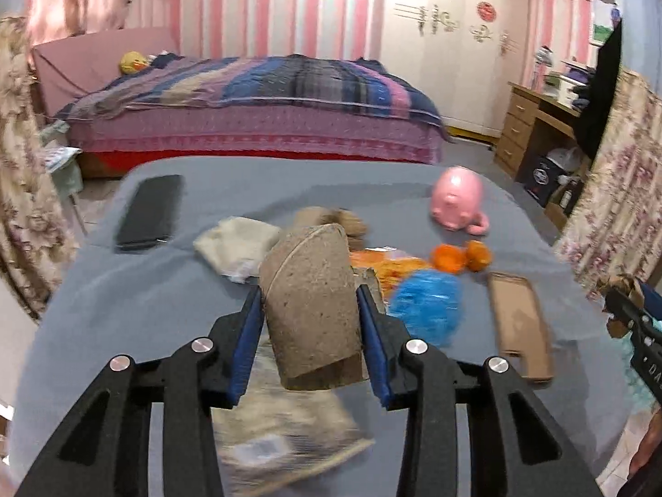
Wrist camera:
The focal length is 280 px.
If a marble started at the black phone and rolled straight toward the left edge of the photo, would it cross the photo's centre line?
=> no
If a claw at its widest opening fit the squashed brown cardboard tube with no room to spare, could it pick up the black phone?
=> no
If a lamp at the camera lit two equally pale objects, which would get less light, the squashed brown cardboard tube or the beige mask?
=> the beige mask
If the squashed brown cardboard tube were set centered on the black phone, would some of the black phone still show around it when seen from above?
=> yes
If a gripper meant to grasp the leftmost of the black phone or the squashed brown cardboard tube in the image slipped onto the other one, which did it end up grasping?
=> the squashed brown cardboard tube
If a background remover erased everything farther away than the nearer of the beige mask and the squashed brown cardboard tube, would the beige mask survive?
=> no
